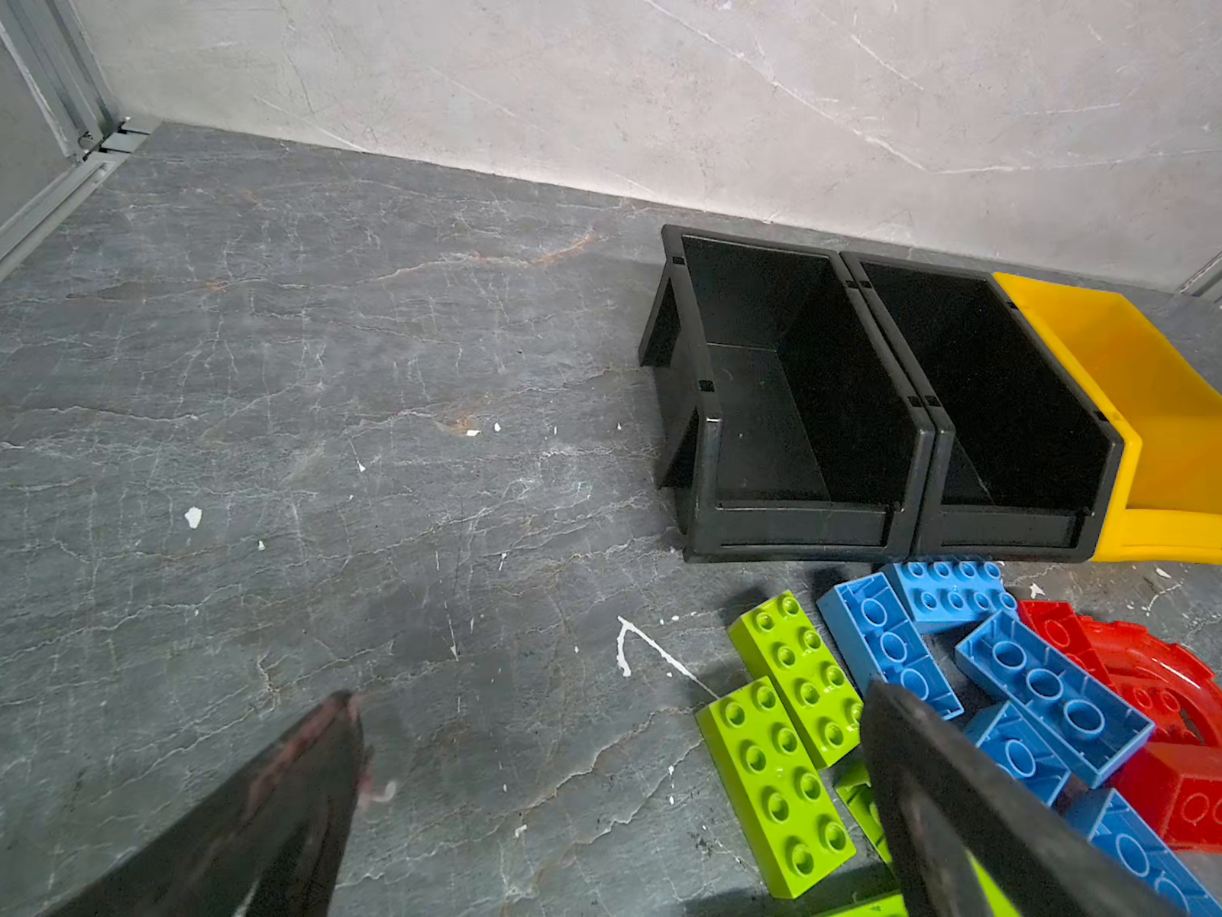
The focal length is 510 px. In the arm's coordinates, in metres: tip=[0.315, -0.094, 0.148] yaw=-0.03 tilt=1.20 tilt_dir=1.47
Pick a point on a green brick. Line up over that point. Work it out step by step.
Green brick: pixel (790, 819)
Going straight down, the gripper lands at: (548, 834)
Offset right in the image: about 0.088 m
Offset up in the image: about 0.003 m
Image right, in the arm's axes = (cos(yaw), sin(yaw)) = (cos(-0.03), sin(-0.03)) = (1.000, -0.030)
Image up, in the arm's axes = (-sin(yaw), cos(yaw)) = (0.030, 1.000)
Move = offset right * image right + offset up * image up = 0.088 * (1.000, -0.030) + 0.003 * (0.030, 1.000) = (0.088, 0.000) m
Goal = tip + move = (0.315, -0.094) + (0.088, 0.000) = (0.403, -0.094) m
Length of the move = sqrt(0.088^2 + 0.000^2) = 0.088 m
Lined up before moving (within 0.02 m)? 0.088 >= 0.02, so no
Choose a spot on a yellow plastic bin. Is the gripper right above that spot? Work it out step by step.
Yellow plastic bin: pixel (1197, 469)
Going straight down, the gripper lands at: (548, 834)
Offset right in the image: about 0.401 m
Offset up in the image: about 0.178 m
Image right, in the arm's axes = (cos(yaw), sin(yaw)) = (cos(-0.03), sin(-0.03)) = (1.000, -0.030)
Image up, in the arm's axes = (-sin(yaw), cos(yaw)) = (0.030, 1.000)
Move = offset right * image right + offset up * image up = 0.401 * (1.000, -0.030) + 0.178 * (0.030, 1.000) = (0.406, 0.166) m
Goal = tip + move = (0.315, -0.094) + (0.406, 0.166) = (0.721, 0.072) m
Length of the move = sqrt(0.406^2 + 0.166^2) = 0.439 m
Lined up (within 0.02 m)? 0.439 >= 0.02, so no
